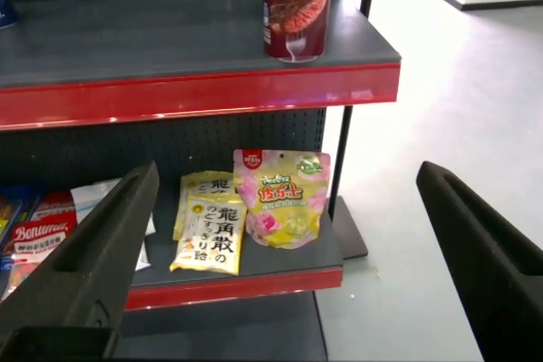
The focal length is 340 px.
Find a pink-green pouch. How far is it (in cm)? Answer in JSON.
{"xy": [282, 195], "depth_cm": 62.6}
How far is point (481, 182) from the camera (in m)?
1.599
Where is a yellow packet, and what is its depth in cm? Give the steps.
Pixel: (215, 222)
Opposite edges: (184, 230), (241, 237)
Apparent span = √((241 - 184)² + (237 - 230)²) = 57 px
True span ≈ 11.8 cm
Distance = focal length × true span / apparent span = 340 × 11.8 / 57 = 70.4 cm
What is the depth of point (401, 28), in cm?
255.0
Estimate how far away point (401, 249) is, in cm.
135.5
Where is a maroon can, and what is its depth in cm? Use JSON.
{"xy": [294, 25], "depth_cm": 32.0}
